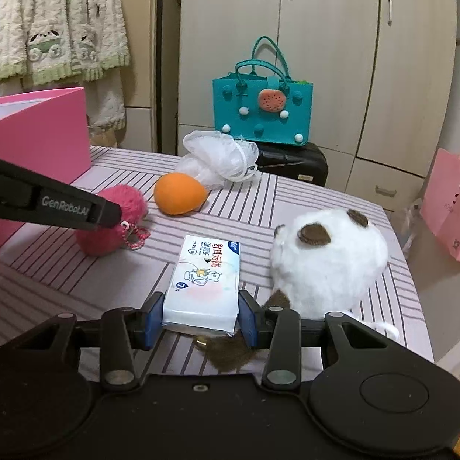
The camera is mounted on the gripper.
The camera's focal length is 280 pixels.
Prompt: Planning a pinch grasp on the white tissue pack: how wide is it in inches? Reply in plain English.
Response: About 1.5 inches.

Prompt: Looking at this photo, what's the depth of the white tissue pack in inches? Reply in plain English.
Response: Close to 5.9 inches.

